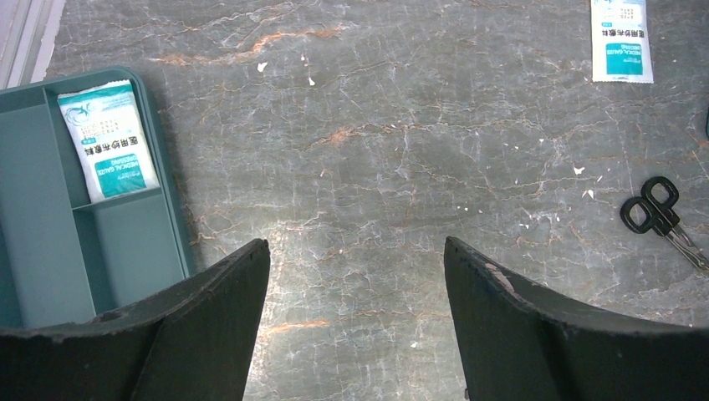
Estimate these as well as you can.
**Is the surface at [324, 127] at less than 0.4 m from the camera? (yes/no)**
yes

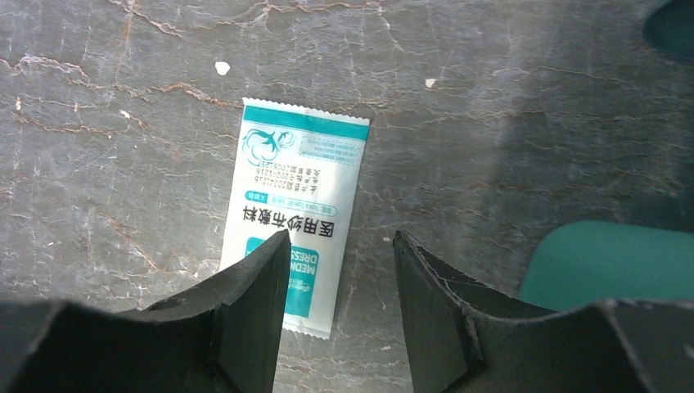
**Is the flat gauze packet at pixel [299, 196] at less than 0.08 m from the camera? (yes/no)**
no

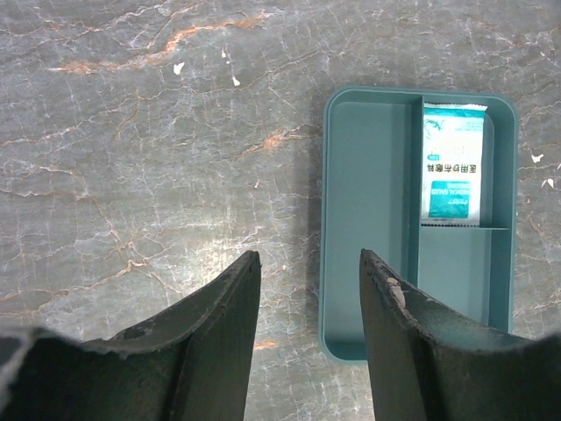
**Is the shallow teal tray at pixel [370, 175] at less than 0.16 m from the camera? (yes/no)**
no

